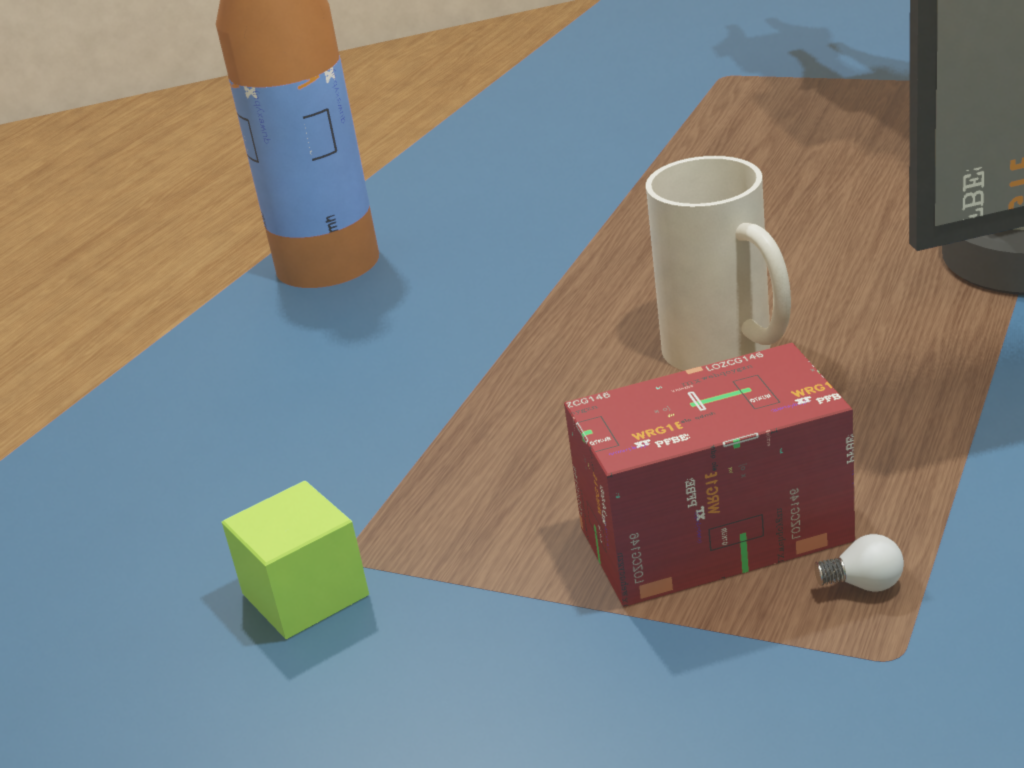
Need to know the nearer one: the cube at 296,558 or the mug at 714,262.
cube

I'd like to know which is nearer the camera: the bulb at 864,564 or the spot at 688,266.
bulb at 864,564

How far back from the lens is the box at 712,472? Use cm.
71.8

